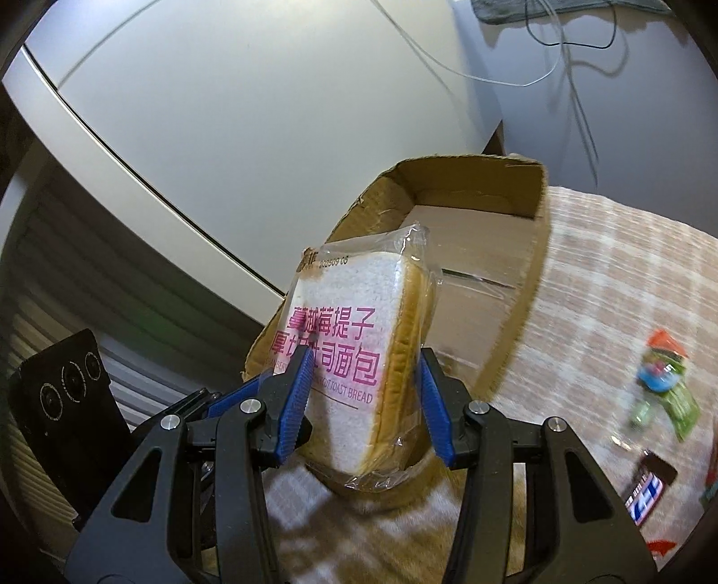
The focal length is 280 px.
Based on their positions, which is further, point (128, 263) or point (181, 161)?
point (128, 263)

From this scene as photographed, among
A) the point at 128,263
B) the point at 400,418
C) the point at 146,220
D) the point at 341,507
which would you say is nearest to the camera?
the point at 400,418

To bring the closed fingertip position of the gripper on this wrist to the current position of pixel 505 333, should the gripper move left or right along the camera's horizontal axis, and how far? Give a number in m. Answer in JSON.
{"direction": "right", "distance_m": 0.076}

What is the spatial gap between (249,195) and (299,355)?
0.207 m

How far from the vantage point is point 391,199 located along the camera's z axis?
28.7 centimetres

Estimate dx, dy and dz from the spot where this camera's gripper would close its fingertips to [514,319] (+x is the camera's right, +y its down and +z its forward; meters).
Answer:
(0.089, -0.016, 0.013)

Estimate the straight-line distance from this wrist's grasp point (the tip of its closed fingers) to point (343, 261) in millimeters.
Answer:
48

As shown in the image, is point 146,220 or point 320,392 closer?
point 320,392

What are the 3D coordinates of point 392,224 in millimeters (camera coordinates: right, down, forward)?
(34, -64, 293)

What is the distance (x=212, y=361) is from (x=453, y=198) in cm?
42.8

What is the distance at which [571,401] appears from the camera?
0.126 m

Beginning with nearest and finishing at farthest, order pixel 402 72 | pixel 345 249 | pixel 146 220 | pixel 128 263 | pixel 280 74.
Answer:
1. pixel 345 249
2. pixel 146 220
3. pixel 280 74
4. pixel 128 263
5. pixel 402 72

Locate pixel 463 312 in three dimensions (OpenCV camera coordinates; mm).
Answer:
(80, 23, 205)

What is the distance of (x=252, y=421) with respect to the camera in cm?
6.8

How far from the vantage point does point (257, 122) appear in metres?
0.232

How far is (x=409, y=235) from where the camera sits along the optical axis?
0.115 metres

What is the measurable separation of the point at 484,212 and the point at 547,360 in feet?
0.502

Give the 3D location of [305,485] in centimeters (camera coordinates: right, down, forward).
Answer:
(-4.7, 17.3, 18.8)

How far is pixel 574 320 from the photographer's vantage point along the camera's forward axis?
0.496 feet

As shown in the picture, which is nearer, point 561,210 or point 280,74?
point 561,210

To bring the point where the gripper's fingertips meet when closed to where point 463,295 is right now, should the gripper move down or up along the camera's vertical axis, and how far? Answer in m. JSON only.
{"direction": "up", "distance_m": 0.027}

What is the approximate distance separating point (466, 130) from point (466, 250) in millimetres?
358

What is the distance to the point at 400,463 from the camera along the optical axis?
0.101 metres

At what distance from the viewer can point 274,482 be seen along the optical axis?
20.3cm

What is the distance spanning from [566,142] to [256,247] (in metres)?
0.674

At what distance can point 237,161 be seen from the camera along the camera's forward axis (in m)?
0.234

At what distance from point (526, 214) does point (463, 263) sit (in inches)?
3.04
